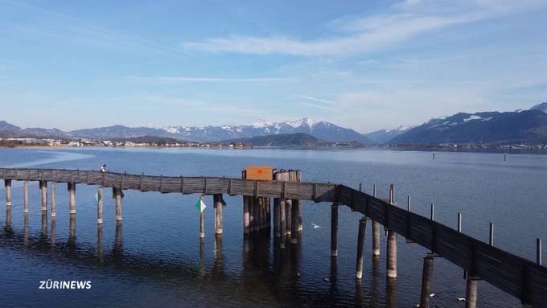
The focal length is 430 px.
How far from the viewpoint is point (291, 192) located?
38.0 metres

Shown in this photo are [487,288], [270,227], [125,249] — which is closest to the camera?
[487,288]

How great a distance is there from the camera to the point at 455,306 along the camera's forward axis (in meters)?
25.8

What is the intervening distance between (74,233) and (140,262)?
13.3 metres

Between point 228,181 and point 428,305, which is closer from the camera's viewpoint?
point 428,305

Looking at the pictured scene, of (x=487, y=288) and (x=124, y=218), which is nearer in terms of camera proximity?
(x=487, y=288)

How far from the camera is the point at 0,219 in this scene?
1964 inches

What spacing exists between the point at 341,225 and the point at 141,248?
71.4 ft

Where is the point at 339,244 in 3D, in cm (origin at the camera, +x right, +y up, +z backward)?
(611, -839, -4012)

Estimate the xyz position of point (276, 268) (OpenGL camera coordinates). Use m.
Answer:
(0.22, -8.90, -33.56)

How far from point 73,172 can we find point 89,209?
10.3 meters

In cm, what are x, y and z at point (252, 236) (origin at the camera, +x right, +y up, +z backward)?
(-210, -815, -4238)

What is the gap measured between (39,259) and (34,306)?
33.5 ft

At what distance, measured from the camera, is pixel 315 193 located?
37.0 m

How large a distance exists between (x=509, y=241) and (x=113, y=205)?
1952 inches

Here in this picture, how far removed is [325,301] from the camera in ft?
89.0

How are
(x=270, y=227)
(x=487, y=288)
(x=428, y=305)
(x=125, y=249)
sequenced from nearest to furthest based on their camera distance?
(x=428, y=305)
(x=487, y=288)
(x=125, y=249)
(x=270, y=227)

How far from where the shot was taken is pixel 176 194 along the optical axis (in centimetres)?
7119

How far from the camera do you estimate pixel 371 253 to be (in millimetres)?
37125

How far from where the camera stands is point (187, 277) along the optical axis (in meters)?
31.0

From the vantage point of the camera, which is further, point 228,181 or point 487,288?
point 228,181

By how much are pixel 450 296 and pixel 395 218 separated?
20.3 ft

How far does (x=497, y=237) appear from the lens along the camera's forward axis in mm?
42875
